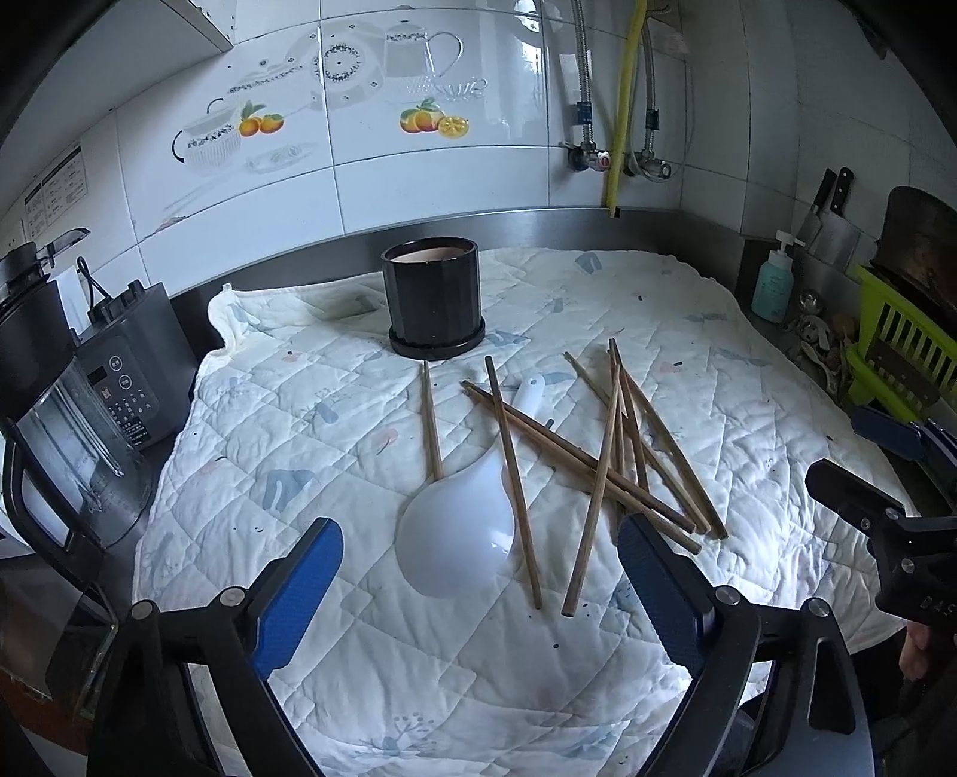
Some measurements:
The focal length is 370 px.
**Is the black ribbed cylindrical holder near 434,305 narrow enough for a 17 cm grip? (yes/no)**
yes

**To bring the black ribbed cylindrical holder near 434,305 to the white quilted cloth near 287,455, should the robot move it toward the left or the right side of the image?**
left

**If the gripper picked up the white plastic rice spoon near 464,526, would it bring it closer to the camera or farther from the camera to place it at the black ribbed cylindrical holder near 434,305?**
farther

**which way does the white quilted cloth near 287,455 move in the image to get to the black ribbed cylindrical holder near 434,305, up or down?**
up

